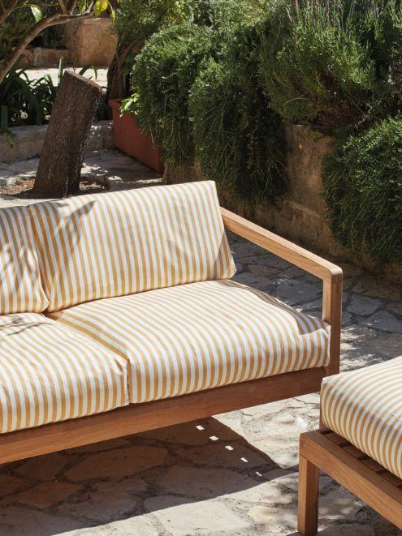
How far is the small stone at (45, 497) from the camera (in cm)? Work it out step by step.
Edge pixels: (20, 504), (79, 485)
Real size ≈ 24.0 cm
Size in the image = √((79 - 20)² + (504 - 485)²) = 62 px
Focal length ≈ 1140 px
Distance = focal length × real size / size in the image = 1140 × 24.0 / 62 = 441.3 cm
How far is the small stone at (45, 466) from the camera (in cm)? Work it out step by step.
Edge pixels: (13, 471), (69, 459)
Real size ≈ 23.2 cm
Size in the image = √((69 - 13)² + (471 - 459)²) = 57 px
Distance = focal length × real size / size in the image = 1140 × 23.2 / 57 = 464.0 cm
